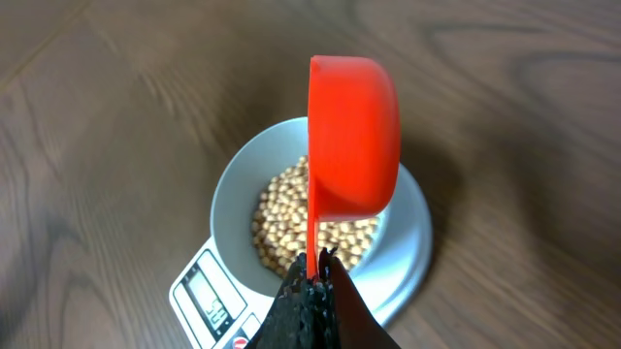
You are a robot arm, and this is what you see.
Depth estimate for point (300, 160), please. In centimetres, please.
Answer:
Somewhere near 24.8 cm.
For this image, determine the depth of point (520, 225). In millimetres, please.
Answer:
About 221 mm from the camera.
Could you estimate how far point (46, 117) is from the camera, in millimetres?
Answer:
It's roughly 546 mm from the lens.
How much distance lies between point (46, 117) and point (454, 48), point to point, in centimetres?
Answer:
The distance is about 64.8 cm.
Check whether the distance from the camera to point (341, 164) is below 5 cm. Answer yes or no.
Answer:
No.
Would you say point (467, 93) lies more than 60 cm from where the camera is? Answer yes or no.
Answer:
No.
